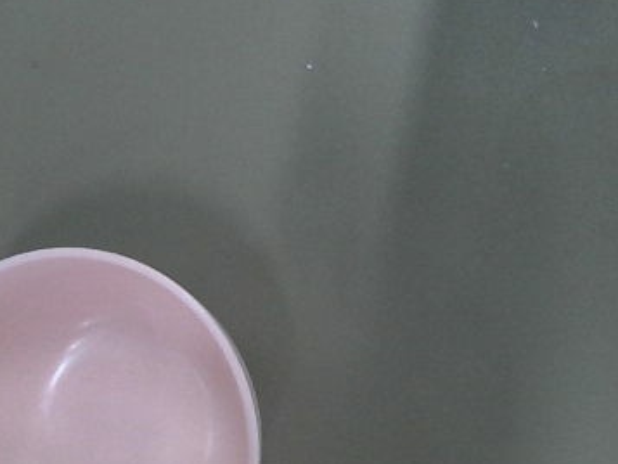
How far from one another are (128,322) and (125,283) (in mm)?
40

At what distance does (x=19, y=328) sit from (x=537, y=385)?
198 mm

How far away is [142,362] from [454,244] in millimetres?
133

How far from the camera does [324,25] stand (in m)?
0.33

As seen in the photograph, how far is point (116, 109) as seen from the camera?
34.1 cm

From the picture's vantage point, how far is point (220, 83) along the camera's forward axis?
0.33 meters

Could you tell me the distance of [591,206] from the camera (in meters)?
0.30

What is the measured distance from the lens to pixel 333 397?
31.4 cm

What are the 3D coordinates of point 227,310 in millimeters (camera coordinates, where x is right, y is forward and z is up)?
(-32, 326, -32)

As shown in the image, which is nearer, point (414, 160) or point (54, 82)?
point (414, 160)

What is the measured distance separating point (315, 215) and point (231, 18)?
0.09 m

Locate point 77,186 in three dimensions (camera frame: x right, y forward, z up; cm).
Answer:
(-9.6, 34.2, 1.9)

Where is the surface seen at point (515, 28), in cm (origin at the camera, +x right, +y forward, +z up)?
(8.1, 31.0, 8.1)

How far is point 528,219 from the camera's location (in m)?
0.30

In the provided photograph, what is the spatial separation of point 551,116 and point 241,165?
125 millimetres

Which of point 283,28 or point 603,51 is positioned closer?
point 603,51

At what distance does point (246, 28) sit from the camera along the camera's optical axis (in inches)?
13.09

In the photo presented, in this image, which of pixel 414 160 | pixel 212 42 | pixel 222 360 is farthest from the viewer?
pixel 212 42

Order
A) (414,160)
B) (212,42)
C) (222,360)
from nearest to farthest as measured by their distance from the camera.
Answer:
(222,360), (414,160), (212,42)

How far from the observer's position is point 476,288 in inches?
12.04

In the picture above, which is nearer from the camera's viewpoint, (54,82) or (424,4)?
(424,4)

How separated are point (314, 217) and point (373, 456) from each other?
9.6 cm

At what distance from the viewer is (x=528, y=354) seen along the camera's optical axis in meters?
0.30
